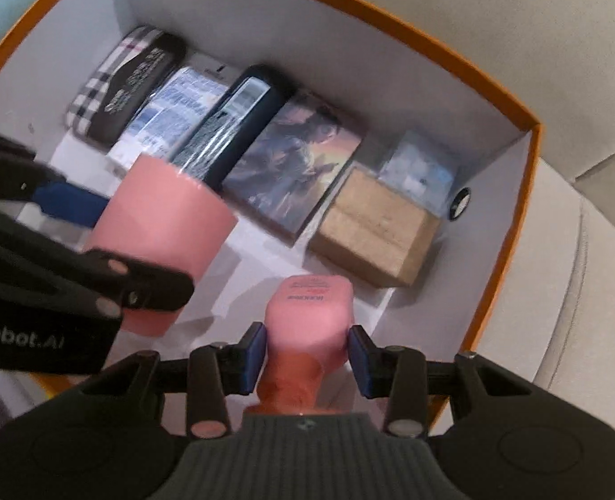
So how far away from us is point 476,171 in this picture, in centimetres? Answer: Roughly 19.4cm.
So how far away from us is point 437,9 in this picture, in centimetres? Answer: Roughly 19.8cm.
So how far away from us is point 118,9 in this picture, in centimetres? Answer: Roughly 18.0cm.
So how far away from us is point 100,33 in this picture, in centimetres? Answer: Roughly 18.2cm.
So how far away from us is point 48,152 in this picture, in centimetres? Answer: Roughly 20.5cm.
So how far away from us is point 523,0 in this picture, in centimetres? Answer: Roughly 15.2cm.
